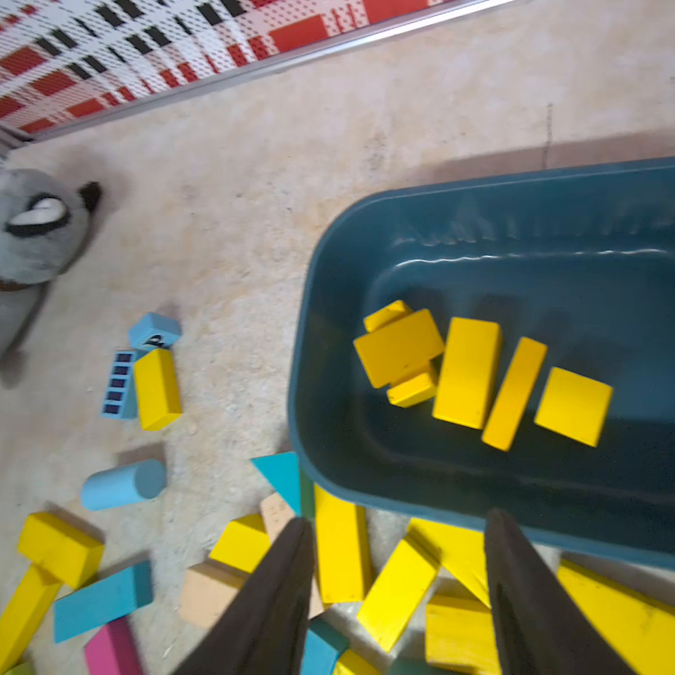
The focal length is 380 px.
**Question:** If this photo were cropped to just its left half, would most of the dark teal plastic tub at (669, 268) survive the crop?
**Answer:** No.

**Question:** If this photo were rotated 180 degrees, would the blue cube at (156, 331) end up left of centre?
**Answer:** No.

